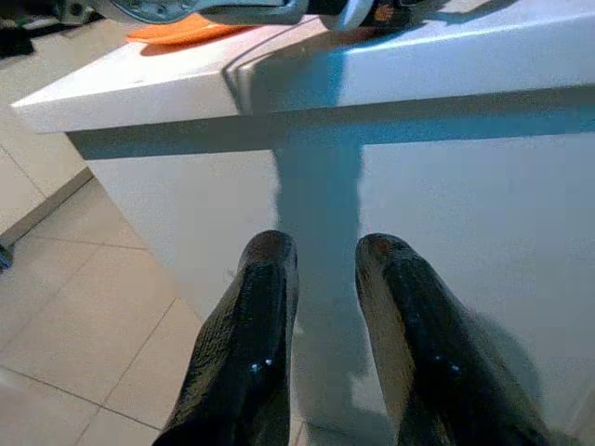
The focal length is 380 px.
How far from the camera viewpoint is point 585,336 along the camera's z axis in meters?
0.340

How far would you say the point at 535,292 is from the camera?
32.4cm

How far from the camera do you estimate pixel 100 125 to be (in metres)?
0.358

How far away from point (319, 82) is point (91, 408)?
3.709ft

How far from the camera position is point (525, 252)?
0.977ft

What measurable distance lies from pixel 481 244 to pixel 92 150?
412mm

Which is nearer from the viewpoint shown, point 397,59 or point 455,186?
point 397,59

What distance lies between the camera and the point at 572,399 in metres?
0.422

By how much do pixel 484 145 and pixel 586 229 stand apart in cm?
9.9

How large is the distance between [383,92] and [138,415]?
1.049 meters

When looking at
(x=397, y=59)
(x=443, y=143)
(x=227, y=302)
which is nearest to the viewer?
(x=227, y=302)

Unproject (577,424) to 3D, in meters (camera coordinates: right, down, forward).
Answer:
(0.345, 0.251, 0.457)

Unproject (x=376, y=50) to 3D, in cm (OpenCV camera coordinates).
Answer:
(4.8, -9.8, 21.9)

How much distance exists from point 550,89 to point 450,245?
14.9 cm

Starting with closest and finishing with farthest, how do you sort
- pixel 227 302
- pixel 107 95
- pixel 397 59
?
pixel 227 302
pixel 397 59
pixel 107 95

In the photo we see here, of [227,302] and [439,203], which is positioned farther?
[439,203]

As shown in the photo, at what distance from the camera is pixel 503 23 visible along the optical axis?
0.625ft

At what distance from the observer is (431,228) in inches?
12.48

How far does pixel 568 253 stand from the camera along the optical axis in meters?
0.284

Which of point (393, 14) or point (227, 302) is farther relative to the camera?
point (393, 14)

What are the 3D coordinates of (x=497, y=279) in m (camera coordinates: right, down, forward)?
(0.179, 0.054, 0.329)

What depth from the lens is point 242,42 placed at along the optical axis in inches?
12.11

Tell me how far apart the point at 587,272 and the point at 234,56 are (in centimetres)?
31.7
